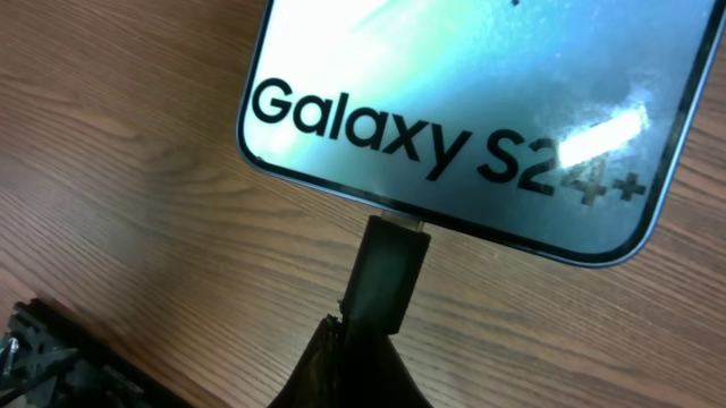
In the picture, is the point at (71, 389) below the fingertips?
yes
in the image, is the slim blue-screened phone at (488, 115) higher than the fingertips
yes
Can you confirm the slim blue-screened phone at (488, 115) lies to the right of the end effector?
yes
